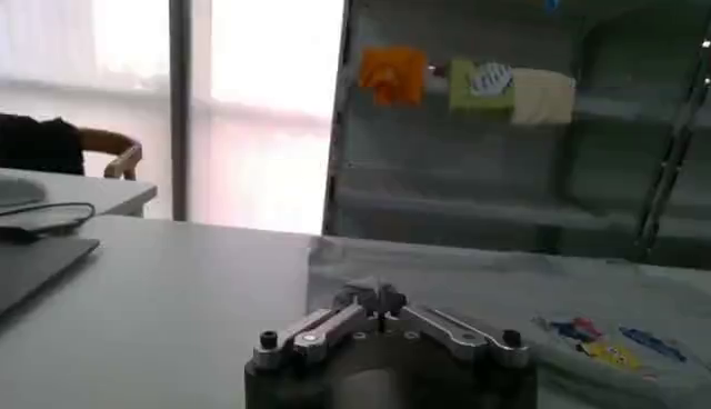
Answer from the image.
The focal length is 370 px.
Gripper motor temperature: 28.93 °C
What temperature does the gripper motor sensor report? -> The gripper motor temperature is 28.93 °C.
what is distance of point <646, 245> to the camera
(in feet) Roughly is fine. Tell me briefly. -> From the lens, point <646, 245> is about 4 feet away.
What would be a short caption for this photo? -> Robot gripper at a white table
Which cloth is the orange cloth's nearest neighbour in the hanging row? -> The yellow-green cloth
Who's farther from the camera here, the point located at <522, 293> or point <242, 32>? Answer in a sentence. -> Between the point located at <522, 293> and point <242, 32>, the one lying at greater depth is point <242, 32>.
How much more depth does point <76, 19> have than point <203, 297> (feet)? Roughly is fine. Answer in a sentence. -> Subtracting the depth of point <203, 297> from that of point <76, 19> gives 4 feet.
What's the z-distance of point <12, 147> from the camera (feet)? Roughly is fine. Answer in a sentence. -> From where the picture was taken, point <12, 147> is about 4 feet away.
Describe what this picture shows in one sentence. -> A robot gripper points across a white table toward a bright window and a dark grey panel with colourful cloths hanging in a row.
